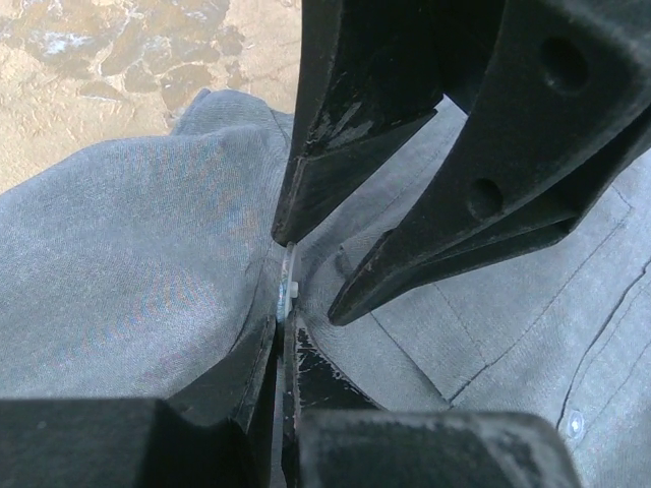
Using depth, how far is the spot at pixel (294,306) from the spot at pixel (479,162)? Roughly 3.9 inches.
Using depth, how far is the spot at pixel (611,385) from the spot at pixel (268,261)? Roughly 6.5 inches.
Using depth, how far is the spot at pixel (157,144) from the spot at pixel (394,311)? Roughly 4.5 inches.
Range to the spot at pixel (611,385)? Roughly 7.9 inches.
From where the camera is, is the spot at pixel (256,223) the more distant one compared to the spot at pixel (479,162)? Yes.
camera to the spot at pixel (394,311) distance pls Roughly 7.2 inches.
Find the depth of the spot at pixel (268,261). Roughly 6.7 inches.
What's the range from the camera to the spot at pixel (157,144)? Roughly 6.4 inches.
